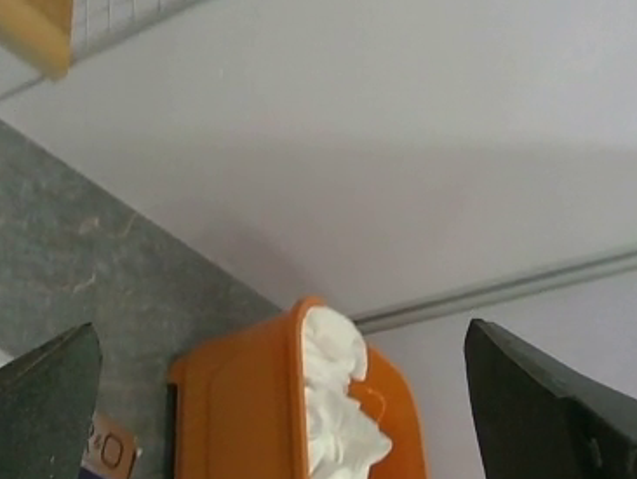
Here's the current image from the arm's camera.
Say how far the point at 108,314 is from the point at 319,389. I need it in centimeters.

I get 22.6 centimeters.

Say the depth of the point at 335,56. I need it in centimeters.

Close to 58.2 centimeters.

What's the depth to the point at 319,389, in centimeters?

70.2 centimeters.

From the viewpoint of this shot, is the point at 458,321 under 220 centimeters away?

yes

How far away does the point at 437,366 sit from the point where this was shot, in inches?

Its depth is about 40.4 inches.

